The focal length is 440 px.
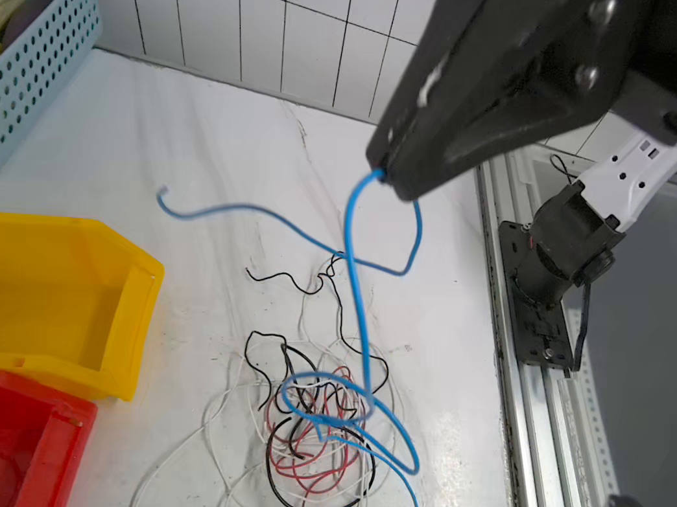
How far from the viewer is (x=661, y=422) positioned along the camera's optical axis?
44.6 cm

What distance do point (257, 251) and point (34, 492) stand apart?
0.254 meters

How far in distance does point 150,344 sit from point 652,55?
40.2cm

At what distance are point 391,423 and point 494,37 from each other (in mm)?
362

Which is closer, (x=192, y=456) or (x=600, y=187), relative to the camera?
(x=192, y=456)

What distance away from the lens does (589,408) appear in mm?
440

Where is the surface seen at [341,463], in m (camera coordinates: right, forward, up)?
(0.005, 0.370, -0.171)

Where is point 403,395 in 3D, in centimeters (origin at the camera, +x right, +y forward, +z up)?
(6.6, 41.5, -13.1)

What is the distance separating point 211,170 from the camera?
52.9 centimetres

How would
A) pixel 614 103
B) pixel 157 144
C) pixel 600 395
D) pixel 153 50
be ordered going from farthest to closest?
1. pixel 153 50
2. pixel 157 144
3. pixel 600 395
4. pixel 614 103

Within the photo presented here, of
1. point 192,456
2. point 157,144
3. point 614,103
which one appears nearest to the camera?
point 614,103

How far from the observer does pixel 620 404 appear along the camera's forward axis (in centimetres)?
45.0

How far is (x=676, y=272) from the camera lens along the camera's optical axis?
0.593m

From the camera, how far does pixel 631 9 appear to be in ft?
0.321

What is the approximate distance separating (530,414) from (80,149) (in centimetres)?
54.0

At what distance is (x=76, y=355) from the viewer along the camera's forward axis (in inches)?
15.31

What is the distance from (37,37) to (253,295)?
0.322 m

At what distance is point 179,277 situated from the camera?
1.462ft

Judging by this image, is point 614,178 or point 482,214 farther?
point 482,214

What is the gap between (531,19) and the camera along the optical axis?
3.48 inches

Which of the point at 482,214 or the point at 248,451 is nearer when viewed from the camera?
the point at 248,451

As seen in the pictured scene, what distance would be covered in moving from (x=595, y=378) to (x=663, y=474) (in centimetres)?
11.2

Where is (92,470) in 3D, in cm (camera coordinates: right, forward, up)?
(-17.8, 34.4, -15.2)
